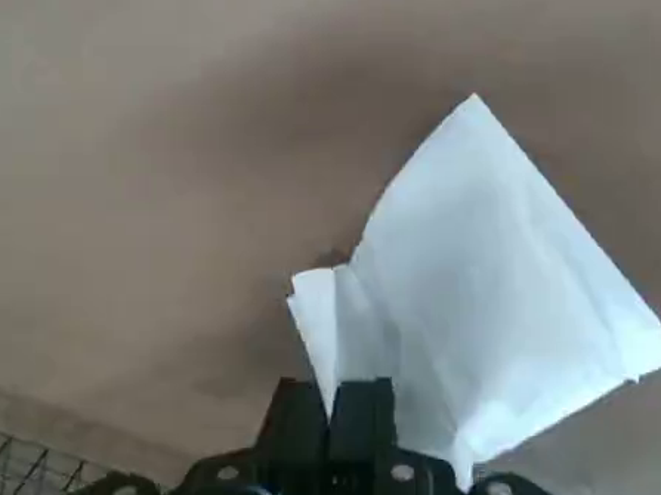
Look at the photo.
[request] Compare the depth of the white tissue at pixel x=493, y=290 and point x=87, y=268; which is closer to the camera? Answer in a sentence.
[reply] The white tissue at pixel x=493, y=290 is closest.
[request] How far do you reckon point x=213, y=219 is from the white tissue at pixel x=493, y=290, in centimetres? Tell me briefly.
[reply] Estimated: 8.7 centimeters.
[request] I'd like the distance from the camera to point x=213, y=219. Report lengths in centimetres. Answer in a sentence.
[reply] The depth is 18.1 centimeters.
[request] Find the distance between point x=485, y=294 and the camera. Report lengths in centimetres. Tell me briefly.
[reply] Looks like 16.2 centimeters.
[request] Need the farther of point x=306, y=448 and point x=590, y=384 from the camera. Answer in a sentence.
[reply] The farther one is point x=590, y=384.
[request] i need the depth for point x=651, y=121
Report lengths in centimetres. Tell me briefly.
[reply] Close to 15.4 centimeters.
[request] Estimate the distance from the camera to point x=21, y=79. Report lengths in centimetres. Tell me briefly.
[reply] Roughly 16.8 centimeters.
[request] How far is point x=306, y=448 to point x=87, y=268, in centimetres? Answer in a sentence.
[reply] That's roughly 11.3 centimeters.
